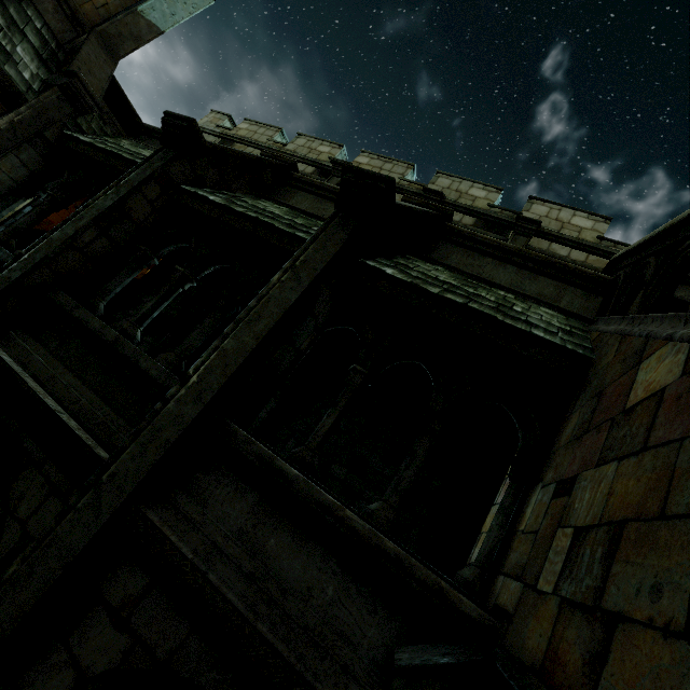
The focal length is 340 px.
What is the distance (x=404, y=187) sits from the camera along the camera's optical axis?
11.1m

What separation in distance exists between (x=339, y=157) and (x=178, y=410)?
12.4 meters

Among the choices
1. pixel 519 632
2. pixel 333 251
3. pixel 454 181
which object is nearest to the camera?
pixel 519 632

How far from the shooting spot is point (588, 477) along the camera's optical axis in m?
2.14

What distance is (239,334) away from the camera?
3.58 metres

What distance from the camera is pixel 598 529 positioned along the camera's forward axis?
1.71m

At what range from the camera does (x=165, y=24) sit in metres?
8.58

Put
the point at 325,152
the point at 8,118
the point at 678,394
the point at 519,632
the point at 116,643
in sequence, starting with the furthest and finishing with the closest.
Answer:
1. the point at 325,152
2. the point at 8,118
3. the point at 116,643
4. the point at 519,632
5. the point at 678,394

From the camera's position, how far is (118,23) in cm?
784

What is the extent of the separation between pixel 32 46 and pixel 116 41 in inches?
80.0

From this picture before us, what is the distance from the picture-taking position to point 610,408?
2.35 m

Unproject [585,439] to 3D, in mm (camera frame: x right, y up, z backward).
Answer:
(1742, -682, -2494)

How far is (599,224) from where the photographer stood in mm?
9453

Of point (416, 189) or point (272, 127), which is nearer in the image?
point (416, 189)

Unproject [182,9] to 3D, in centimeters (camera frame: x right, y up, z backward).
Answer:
(-411, 850, -873)

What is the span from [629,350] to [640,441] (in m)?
1.11

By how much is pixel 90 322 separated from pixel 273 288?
252 cm

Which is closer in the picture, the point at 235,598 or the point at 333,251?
the point at 235,598

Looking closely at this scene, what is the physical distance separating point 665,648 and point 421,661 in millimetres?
1525

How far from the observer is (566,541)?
1.97m

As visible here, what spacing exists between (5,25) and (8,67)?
807 millimetres

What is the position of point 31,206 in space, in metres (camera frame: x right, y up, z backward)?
(-10.76, 4.76, -11.85)

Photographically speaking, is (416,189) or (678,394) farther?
(416,189)
